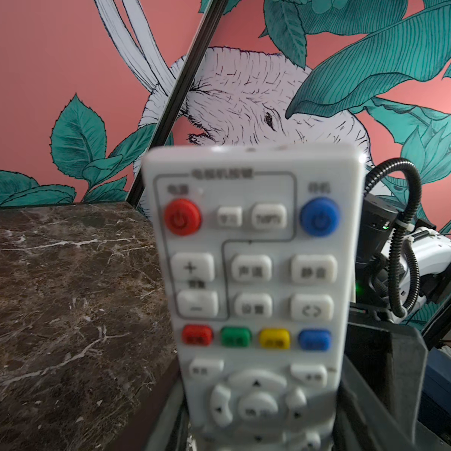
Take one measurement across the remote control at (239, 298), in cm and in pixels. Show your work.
Actual size ≈ 4.6 cm
Opposite edges: (168, 299), (351, 297)
Size in pixels = √((351 - 168)² + (299 - 297)²) = 183 px
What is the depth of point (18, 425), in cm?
29.4
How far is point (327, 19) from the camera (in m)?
0.707
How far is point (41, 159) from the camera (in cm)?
61.3
